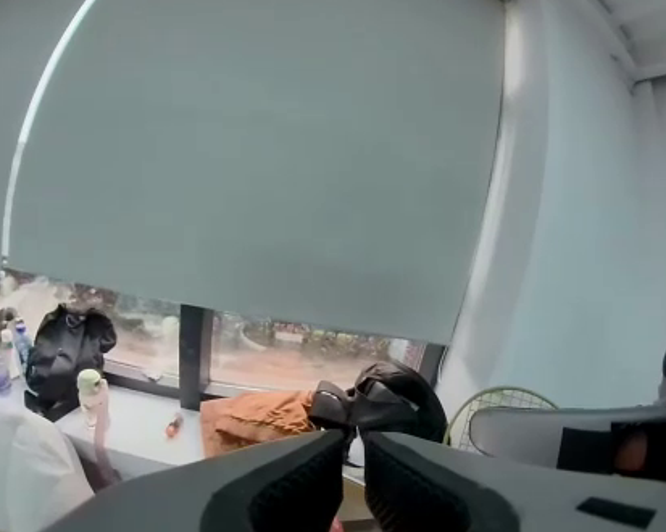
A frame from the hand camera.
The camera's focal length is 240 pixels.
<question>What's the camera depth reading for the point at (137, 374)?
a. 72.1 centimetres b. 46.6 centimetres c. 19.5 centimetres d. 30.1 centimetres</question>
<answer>a. 72.1 centimetres</answer>
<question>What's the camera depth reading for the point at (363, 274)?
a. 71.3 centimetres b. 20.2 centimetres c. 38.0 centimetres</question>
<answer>a. 71.3 centimetres</answer>
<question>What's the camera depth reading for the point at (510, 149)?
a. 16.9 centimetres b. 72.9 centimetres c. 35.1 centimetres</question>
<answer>b. 72.9 centimetres</answer>
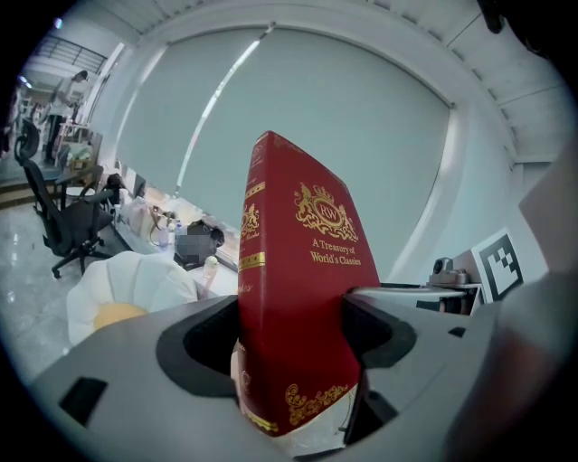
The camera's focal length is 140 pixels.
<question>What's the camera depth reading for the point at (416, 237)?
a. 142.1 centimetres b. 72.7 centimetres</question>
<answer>b. 72.7 centimetres</answer>
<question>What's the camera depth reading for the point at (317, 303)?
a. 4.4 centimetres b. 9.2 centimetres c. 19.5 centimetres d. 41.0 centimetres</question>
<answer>b. 9.2 centimetres</answer>
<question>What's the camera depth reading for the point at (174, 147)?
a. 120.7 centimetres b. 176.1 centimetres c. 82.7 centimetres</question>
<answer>c. 82.7 centimetres</answer>
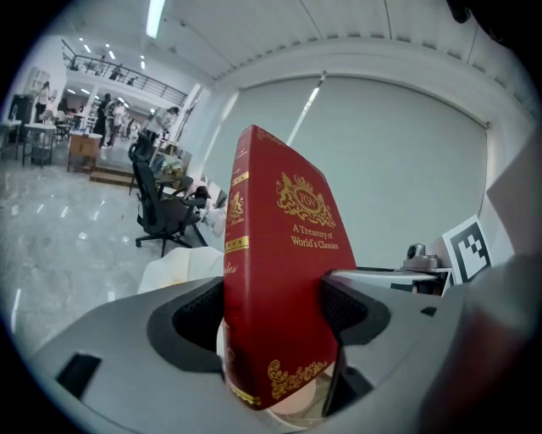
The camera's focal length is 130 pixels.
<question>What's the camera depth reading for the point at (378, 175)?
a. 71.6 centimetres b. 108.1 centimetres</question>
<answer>a. 71.6 centimetres</answer>
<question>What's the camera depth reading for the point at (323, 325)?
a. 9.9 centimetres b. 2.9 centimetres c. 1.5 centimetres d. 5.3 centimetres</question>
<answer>a. 9.9 centimetres</answer>
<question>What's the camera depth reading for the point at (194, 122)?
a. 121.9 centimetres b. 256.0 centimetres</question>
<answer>b. 256.0 centimetres</answer>
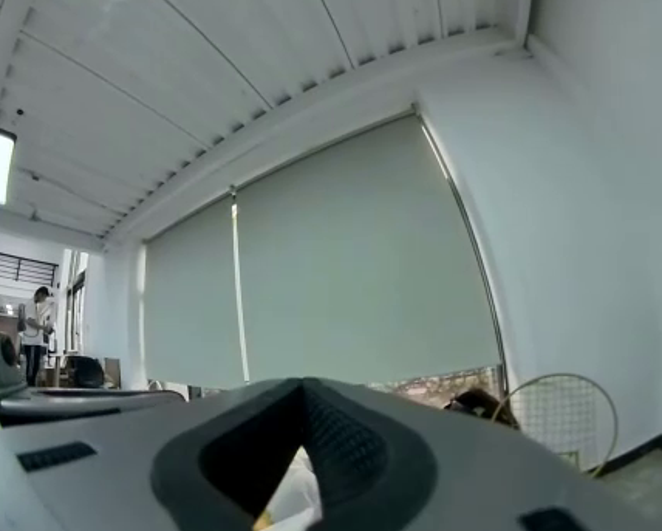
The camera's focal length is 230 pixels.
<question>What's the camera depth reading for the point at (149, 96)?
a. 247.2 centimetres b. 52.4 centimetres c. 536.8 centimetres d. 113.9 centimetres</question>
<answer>d. 113.9 centimetres</answer>
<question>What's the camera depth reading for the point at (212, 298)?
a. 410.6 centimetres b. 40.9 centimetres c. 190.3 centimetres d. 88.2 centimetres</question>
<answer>c. 190.3 centimetres</answer>
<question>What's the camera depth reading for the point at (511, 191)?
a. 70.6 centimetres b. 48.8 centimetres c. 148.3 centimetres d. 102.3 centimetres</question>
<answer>d. 102.3 centimetres</answer>
